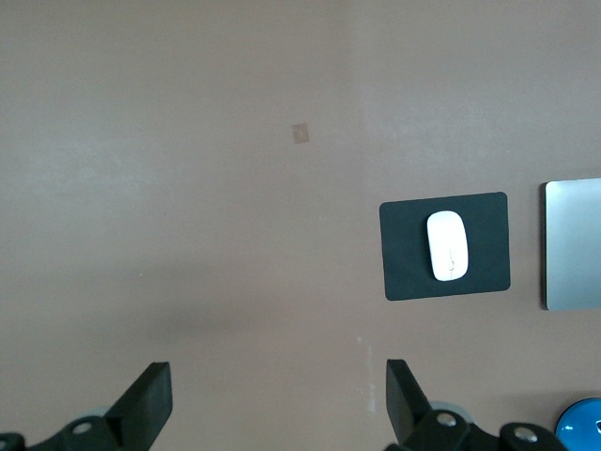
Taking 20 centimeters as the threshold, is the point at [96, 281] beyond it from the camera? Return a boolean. true
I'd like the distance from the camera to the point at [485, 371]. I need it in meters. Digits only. 0.611
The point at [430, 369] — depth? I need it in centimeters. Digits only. 61.1
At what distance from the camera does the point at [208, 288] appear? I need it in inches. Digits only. 23.6
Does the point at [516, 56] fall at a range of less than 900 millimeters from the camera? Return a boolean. true
